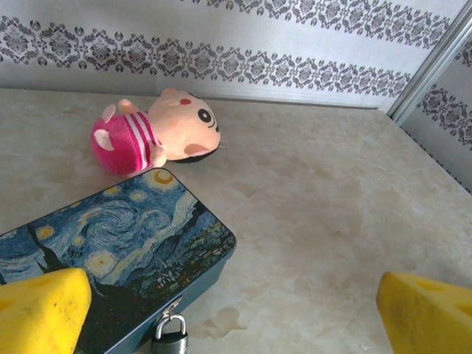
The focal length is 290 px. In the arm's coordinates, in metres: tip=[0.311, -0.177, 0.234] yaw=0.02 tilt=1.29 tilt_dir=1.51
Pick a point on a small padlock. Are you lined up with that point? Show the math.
Small padlock: pixel (170, 338)
Going straight down, the gripper lands: below the picture
Gap right in the picture ≈ -0.001 m
Gap up in the picture ≈ 0.044 m
Picture right, in the arm's axes = (cos(yaw), sin(yaw)) = (cos(0.02), sin(0.02)) = (1.000, 0.020)
Picture up, in the arm's axes = (-sin(yaw), cos(yaw)) = (-0.020, 1.000)
Move = gap right · picture right + gap up · picture up = -0.001 · (1.000, 0.020) + 0.044 · (-0.020, 1.000) = (-0.002, 0.044) m
Goal = tip + move = (0.311, -0.177) + (-0.002, 0.044) = (0.309, -0.133) m
Distance to move = √((-0.002)² + 0.044²) = 0.044 m
Lined up (within 0.02 m)? 0.044 ≥ 0.02, so no
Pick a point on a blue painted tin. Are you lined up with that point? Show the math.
Blue painted tin: pixel (111, 244)
Going straight down, the gripper lands: below the picture
Gap right in the picture ≈ -0.067 m
Gap up in the picture ≈ 0.098 m
Picture right, in the arm's axes = (cos(yaw), sin(yaw)) = (cos(0.02), sin(0.02)) = (1.000, 0.020)
Picture up, in the arm's axes = (-sin(yaw), cos(yaw)) = (-0.020, 1.000)
Move = gap right · picture right + gap up · picture up = -0.067 · (1.000, 0.020) + 0.098 · (-0.020, 1.000) = (-0.069, 0.097) m
Goal = tip + move = (0.311, -0.177) + (-0.069, 0.097) = (0.242, -0.080) m
Distance to move = √((-0.069)² + 0.097²) = 0.119 m
Lined up (within 0.02 m)? 0.119 ≥ 0.02, so no
